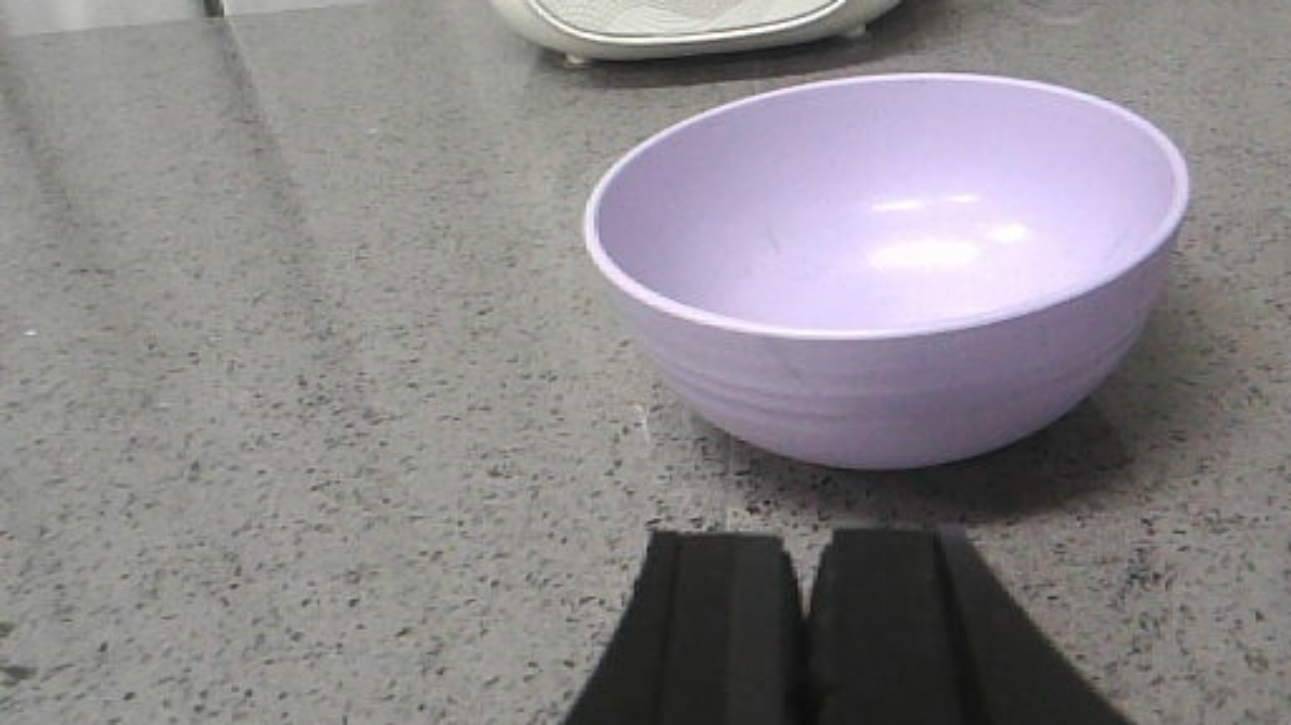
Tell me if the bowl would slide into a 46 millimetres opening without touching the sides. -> No
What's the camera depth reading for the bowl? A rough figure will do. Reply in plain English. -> 332 millimetres from the camera.
